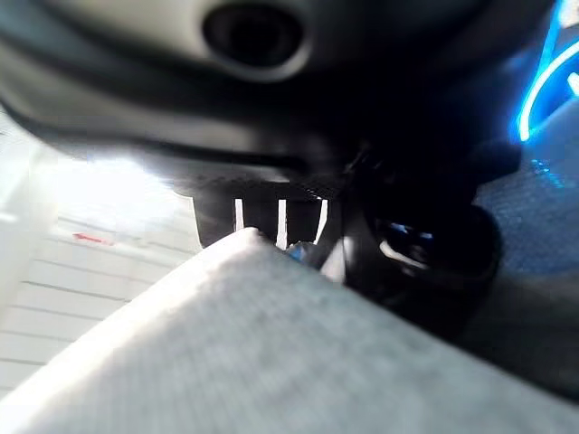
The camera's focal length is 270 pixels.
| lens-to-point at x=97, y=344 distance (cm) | 6.5 |
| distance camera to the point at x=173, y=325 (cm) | 6.4 |
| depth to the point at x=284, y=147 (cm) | 6.1 |
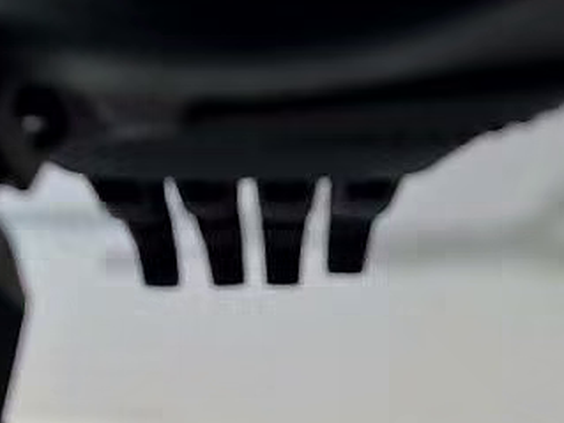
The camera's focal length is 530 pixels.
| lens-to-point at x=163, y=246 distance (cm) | 14.8 |
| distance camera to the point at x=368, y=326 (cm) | 58.7 |
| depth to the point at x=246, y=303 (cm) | 60.0 |
